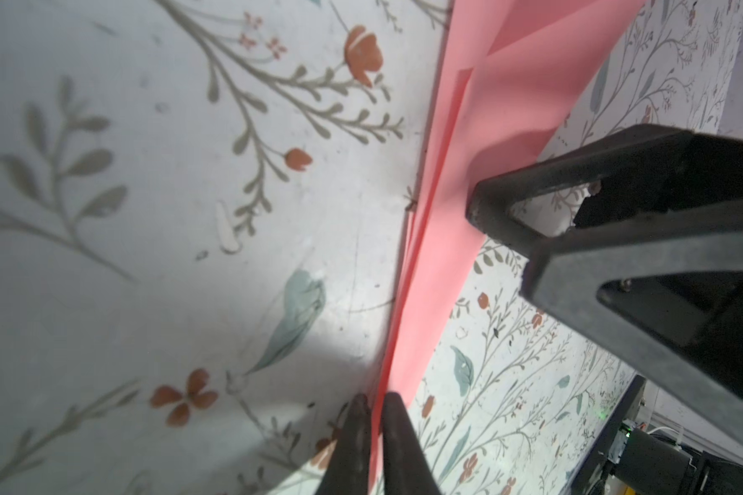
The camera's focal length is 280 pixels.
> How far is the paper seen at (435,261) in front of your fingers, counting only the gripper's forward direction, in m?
0.027 m
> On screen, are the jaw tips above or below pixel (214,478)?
above
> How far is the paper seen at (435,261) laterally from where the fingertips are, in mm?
21 mm to the right
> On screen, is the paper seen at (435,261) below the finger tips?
no
